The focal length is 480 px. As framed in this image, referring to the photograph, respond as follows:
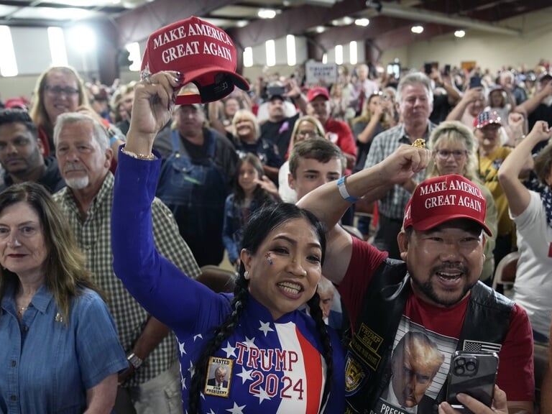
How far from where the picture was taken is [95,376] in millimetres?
1584

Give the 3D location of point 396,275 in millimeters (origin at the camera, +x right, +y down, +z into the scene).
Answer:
(373, 212, 1484)

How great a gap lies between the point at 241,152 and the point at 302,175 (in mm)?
1977

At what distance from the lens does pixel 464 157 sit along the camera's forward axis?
2851 millimetres

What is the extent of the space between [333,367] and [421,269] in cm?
37

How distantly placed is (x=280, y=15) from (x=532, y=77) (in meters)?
10.1

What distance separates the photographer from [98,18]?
16.0 metres

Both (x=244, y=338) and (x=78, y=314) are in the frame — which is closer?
(x=244, y=338)

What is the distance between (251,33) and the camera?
64.9 ft

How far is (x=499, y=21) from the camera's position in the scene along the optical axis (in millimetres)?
27162

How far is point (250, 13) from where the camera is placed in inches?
756

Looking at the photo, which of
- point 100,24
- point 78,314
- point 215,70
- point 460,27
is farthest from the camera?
point 460,27

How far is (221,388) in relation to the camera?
4.08 ft

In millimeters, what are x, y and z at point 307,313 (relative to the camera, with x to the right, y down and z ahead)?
(98, 323, 1467)

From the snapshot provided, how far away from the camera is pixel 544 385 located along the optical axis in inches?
51.3

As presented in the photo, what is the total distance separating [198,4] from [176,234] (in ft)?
44.2

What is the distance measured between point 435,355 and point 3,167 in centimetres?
239

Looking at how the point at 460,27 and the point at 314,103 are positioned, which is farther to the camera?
the point at 460,27

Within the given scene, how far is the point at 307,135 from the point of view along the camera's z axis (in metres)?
3.73

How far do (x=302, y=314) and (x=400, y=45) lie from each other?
2892 cm

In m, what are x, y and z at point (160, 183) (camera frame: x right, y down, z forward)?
(-0.78, -0.16, 3.29)

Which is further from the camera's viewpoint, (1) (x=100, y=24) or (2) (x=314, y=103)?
(1) (x=100, y=24)

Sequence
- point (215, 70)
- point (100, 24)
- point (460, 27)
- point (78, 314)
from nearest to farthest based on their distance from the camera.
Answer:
point (215, 70) → point (78, 314) → point (100, 24) → point (460, 27)
